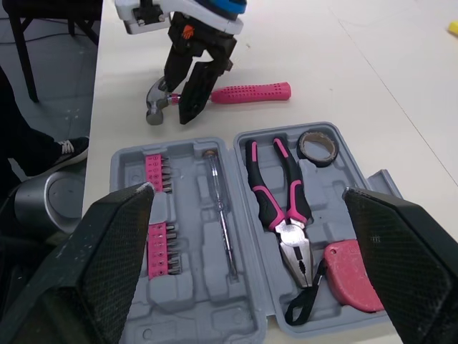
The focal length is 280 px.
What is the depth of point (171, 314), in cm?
21.7
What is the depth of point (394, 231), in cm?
7.1
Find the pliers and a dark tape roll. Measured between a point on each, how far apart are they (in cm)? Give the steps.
Pliers: at (293, 240), depth ≈ 24.3 cm
Dark tape roll: at (320, 137), depth ≈ 30.7 cm
Gap in the image plane ≈ 10.7 cm
Depth gap = 30.7 - 24.3 = 6.4 cm
Distance = sqrt(gap in the image plane^2 + depth gap^2) = sqrt(10.7^2 + 6.4^2) = 12.5 cm
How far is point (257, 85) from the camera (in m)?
0.356
